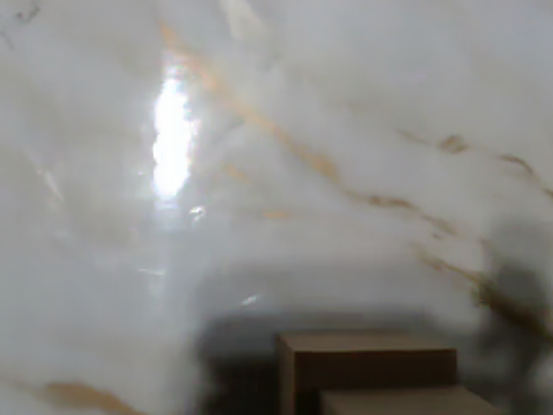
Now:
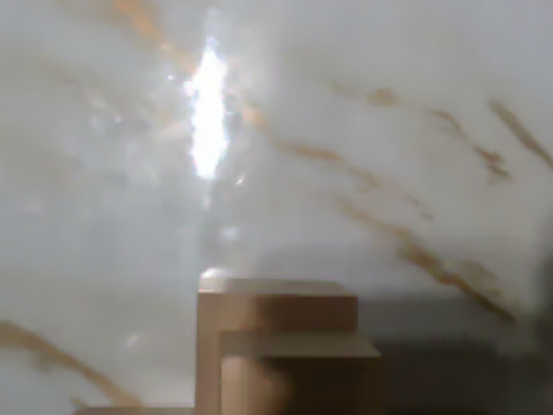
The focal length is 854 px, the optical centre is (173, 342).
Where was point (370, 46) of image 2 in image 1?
[440, 92]
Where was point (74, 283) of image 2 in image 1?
[144, 341]
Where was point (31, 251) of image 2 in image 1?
[99, 310]
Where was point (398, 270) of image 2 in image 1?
[474, 316]
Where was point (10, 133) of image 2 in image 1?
[75, 192]
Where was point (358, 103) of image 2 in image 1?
[430, 150]
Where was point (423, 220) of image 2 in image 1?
[497, 266]
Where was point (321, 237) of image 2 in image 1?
[394, 287]
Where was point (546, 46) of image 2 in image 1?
out of view
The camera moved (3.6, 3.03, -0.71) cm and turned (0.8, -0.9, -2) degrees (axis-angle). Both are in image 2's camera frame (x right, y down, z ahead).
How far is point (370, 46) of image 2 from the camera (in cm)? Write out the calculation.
In image 1: (440, 92)
Lens distortion: small
Without the rotation = (440, 92) rotated by (-0.8, 0.9, 2) degrees = (462, 113)
Parallax in x = 462 - 370 = 92 px
Pixels from centre = 462 - 173 = 289 px
Depth = (focal length × move right - pixels from centre × move ahead) / parallax = (854 × 3.6 - 289 × (-0.71)) / 92 = (3074.4 - (-205.19)) / 92 = 3279.59 / 92 = 35.6 cm
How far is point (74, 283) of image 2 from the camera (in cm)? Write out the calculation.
In image 1: (144, 341)
Lens distortion: small
Without the rotation = (144, 341) rotated by (-0.8, 0.9, 2) degrees = (157, 352)
Parallax in x = 157 - 74 = 83 px
Pixels from centre = 157 - 173 = -16 px
Depth = (focal length × move right - pixels from centre × move ahead) / parallax = (854 × 3.6 - (-16) × (-0.71)) / 83 = (3074.4 - 11.36) / 83 = 3063.04 / 83 = 36.9 cm
